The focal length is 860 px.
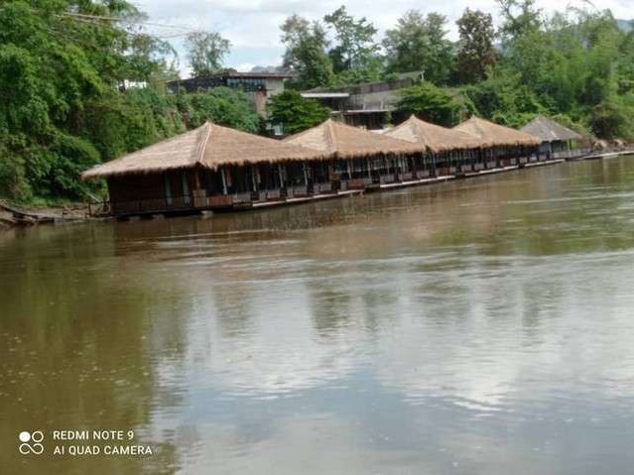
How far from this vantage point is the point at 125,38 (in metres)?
36.2

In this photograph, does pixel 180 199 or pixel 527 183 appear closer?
pixel 180 199

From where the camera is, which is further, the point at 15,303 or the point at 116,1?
the point at 116,1

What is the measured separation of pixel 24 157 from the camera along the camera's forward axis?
32.8 m

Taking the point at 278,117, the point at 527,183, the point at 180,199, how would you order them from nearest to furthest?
the point at 180,199 < the point at 527,183 < the point at 278,117

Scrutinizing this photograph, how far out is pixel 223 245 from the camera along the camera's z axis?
19593 millimetres

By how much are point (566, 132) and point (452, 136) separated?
65.4 feet

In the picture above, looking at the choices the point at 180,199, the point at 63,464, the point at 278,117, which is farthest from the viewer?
the point at 278,117

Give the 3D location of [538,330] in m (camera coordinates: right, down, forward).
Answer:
(2.29, 0.97, 8.88)

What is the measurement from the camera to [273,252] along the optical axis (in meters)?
17.4

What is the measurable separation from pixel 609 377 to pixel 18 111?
26.9 metres

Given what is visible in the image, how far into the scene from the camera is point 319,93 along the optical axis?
65.6 metres

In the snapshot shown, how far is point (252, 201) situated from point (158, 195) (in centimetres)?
373

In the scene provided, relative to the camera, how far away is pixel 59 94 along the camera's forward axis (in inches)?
1308

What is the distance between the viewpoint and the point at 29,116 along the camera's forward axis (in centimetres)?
3029

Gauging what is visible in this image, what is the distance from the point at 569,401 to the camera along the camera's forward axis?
6650 mm

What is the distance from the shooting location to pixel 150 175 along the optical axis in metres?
31.8

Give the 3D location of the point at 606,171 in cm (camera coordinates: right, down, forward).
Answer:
(1449, -333, 4288)

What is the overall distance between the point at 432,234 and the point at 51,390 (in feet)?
38.8

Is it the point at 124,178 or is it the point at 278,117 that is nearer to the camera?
the point at 124,178

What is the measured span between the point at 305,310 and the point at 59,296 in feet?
15.7

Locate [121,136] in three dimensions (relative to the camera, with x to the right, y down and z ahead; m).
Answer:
(-8.86, -4.59, 38.84)

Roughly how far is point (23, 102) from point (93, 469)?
26358mm
